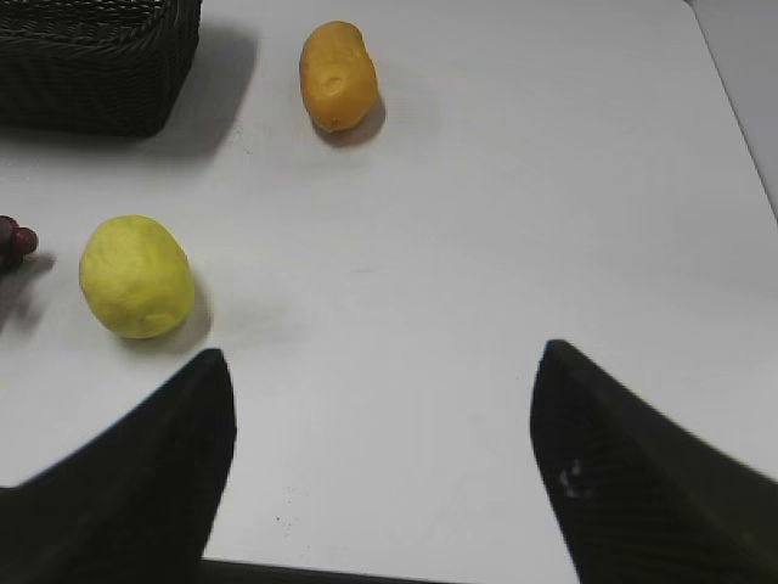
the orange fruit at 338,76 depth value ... 457 mm
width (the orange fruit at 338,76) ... 60 mm
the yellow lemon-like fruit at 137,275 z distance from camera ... 333 mm
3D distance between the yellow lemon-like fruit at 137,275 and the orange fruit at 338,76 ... 220 mm
